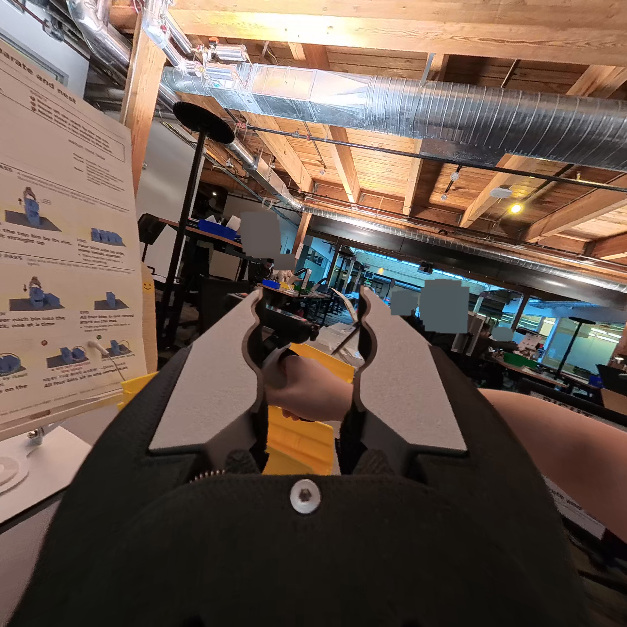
1. The point at (x=22, y=62): more than 70 centimeters from the lens or not?
a) Yes
b) No
b
2. The point at (x=394, y=401): more than 10 centimeters from the lens or not?
a) No
b) Yes
a
3. The point at (x=385, y=122): more than 100 centimeters from the lens or not?
a) No
b) Yes
b
4. The point at (x=313, y=399): more than 18 centimeters from the lens or not?
a) No
b) Yes
b
5. The point at (x=234, y=10): more than 150 centimeters from the lens or not?
a) No
b) Yes
b
